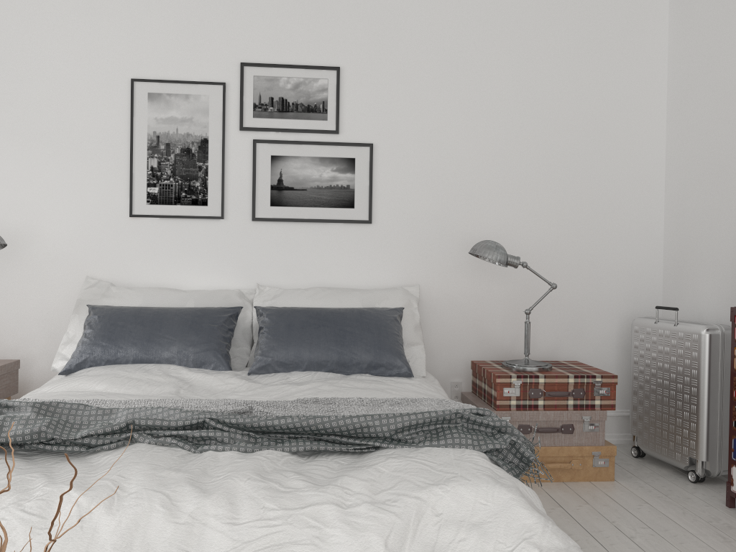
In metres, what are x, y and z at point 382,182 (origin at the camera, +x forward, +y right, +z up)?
(3.89, 0.09, 0.57)

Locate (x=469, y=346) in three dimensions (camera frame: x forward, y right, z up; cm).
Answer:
(396, 63, -44)

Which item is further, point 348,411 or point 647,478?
point 647,478

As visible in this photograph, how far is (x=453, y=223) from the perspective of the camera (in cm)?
394

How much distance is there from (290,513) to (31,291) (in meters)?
2.81

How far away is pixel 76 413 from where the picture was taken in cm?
214

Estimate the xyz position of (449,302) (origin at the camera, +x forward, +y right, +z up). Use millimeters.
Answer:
(3944, 505, -162)

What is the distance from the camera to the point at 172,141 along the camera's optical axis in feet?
12.4

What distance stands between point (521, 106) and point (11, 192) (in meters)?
3.08

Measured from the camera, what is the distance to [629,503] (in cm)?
300

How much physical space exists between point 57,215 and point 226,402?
2.03m

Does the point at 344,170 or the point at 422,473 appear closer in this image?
the point at 422,473

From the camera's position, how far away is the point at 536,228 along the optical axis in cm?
399

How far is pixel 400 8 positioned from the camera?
153 inches

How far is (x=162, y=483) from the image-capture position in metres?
1.67

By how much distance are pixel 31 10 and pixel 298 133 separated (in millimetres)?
1680

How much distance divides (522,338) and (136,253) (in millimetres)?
2398

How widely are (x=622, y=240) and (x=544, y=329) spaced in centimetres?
76

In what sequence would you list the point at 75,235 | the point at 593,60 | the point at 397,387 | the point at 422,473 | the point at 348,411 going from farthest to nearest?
the point at 593,60 > the point at 75,235 > the point at 397,387 > the point at 348,411 > the point at 422,473

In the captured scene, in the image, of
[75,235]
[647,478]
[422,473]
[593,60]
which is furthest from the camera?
[593,60]

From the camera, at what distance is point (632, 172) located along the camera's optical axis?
404 cm

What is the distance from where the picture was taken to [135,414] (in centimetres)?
213

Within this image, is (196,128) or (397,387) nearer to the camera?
(397,387)
